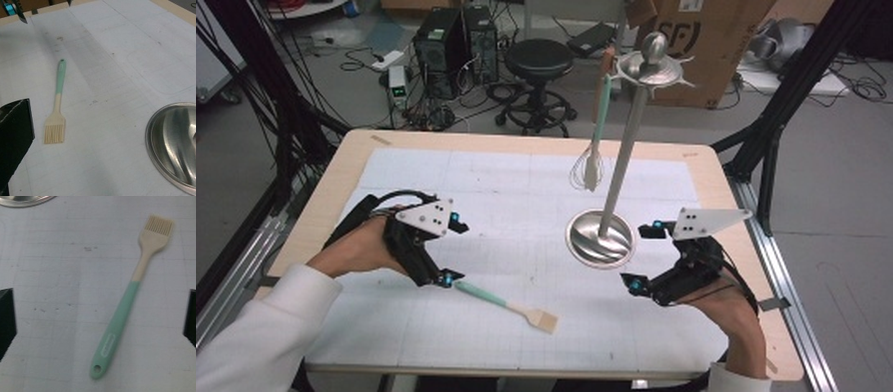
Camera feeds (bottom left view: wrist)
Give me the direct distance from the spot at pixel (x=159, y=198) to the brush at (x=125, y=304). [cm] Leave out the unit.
15.6
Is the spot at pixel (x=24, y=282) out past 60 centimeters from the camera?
No
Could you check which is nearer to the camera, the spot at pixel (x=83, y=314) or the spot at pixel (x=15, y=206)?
spot at pixel (x=83, y=314)
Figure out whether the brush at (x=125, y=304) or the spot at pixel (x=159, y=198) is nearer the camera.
brush at (x=125, y=304)
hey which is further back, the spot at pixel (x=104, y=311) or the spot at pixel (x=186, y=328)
spot at pixel (x=104, y=311)
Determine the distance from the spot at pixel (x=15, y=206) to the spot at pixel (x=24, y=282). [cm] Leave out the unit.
11.9
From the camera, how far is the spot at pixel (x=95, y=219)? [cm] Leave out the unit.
26.9
